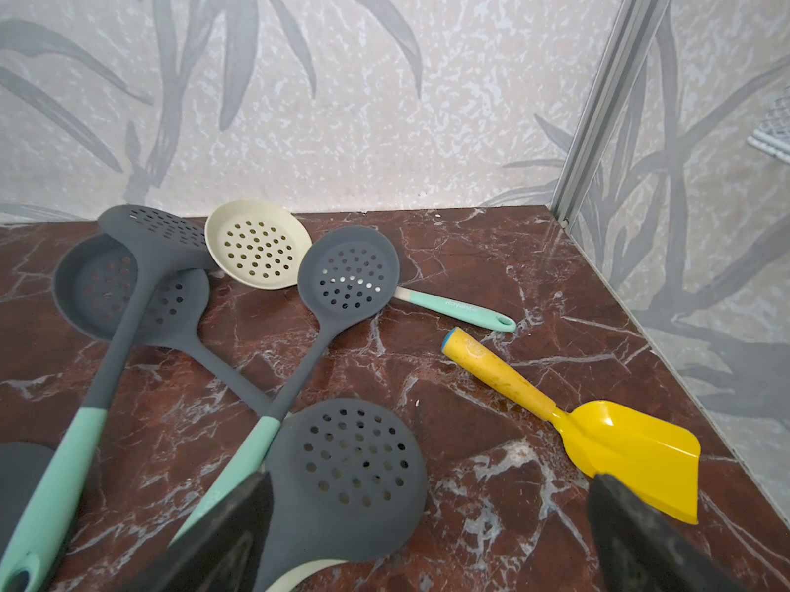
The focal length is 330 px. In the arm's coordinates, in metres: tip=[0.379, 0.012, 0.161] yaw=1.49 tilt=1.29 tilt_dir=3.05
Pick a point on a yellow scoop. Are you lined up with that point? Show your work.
Yellow scoop: at (620, 445)
Spot straight below the gripper: (418, 589)
Offset right in the picture ≈ 0.149 m
Offset up in the picture ≈ 0.078 m
Picture right, in the arm's axes = (cos(yaw), sin(yaw)) = (cos(1.49), sin(1.49)) = (0.081, 0.997)
Picture up, in the arm's axes = (-sin(yaw), cos(yaw)) = (-0.997, 0.081)
Move = offset right × picture right + offset up × picture up = 0.149 × (0.081, 0.997) + 0.078 × (-0.997, 0.081) = (-0.066, 0.155) m
Goal = tip + move = (0.379, 0.012) + (-0.066, 0.155) = (0.313, 0.167) m
Length of the move = √((-0.066)² + 0.155²) = 0.168 m
Lined up (within 0.02 m)? 0.168 ≥ 0.02, so no
